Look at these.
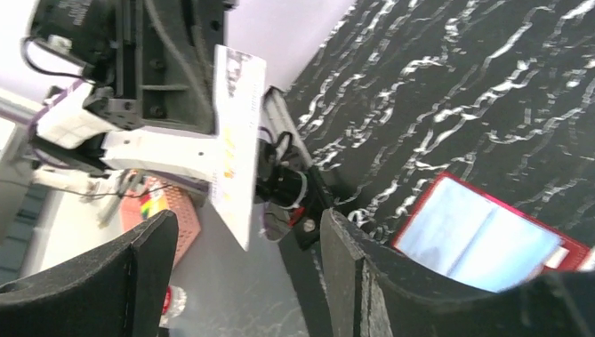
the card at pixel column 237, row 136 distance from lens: 17 centimeters
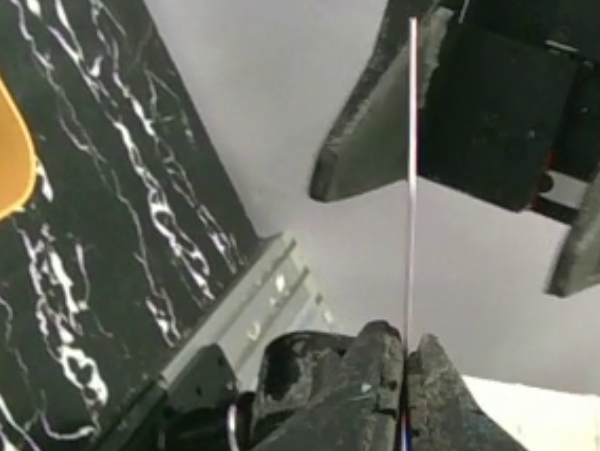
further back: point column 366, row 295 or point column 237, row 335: point column 366, row 295
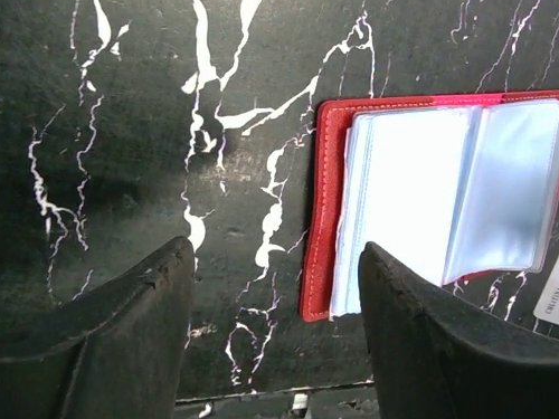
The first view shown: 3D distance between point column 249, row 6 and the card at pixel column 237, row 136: 63 centimeters
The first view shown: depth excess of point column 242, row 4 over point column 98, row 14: 44 centimeters
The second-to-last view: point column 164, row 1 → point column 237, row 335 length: 28 centimeters
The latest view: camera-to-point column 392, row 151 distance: 20 centimeters
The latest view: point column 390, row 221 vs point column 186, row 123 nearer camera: point column 186, row 123
